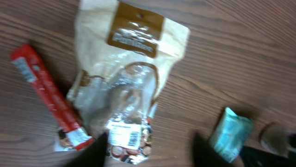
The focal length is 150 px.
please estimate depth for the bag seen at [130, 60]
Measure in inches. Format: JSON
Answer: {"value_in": 7.9}
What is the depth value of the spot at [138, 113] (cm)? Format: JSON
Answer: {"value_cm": 22.4}
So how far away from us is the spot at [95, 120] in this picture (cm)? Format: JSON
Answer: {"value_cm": 21.0}
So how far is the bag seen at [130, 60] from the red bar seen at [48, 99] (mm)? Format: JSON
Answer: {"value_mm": 119}
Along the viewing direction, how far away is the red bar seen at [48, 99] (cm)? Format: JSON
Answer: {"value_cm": 19.7}
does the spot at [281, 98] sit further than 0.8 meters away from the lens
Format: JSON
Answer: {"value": false}
